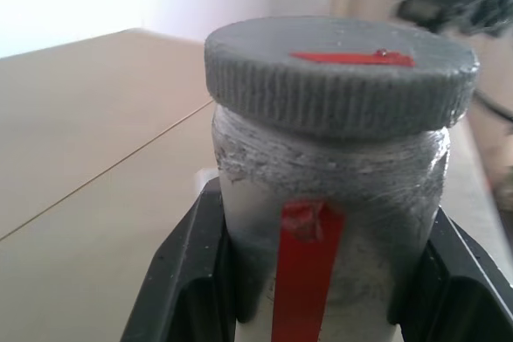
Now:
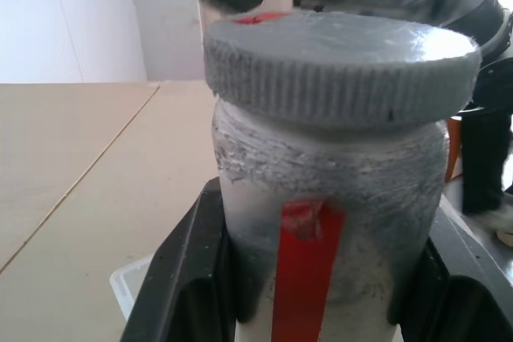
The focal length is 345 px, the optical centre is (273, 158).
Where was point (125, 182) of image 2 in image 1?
hidden
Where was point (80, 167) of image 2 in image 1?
[201, 103]
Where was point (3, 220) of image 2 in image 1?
[143, 123]
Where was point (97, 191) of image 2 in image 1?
[209, 123]
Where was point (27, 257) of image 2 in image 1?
[153, 150]
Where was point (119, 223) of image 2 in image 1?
hidden
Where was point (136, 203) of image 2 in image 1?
hidden
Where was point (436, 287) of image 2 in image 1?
on the gripper
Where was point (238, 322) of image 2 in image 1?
on the gripper
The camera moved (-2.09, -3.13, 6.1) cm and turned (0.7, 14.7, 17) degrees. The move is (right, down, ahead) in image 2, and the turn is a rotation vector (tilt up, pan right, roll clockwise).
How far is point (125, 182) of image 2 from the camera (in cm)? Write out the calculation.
In image 1: hidden, so can't triangulate
Depth by eye: about 36.8 cm
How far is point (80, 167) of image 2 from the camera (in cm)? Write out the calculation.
In image 1: (201, 103)
Lens distortion: small
Corrected for the turn = (201, 103) rotated by (-0.7, -14.7, -17) degrees = (88, 142)
Parallax in y = 142 - 167 = -25 px
Pixels from centre = 142 - 158 = -16 px
Depth = (focal length * move down - pixels from centre * move ahead) / parallax = (345 * (-3.13) - (-16) * 6.1) / (-25) = (-1079.85 - (-97.6)) / (-25) = -982.25 / (-25) = 39.3 cm
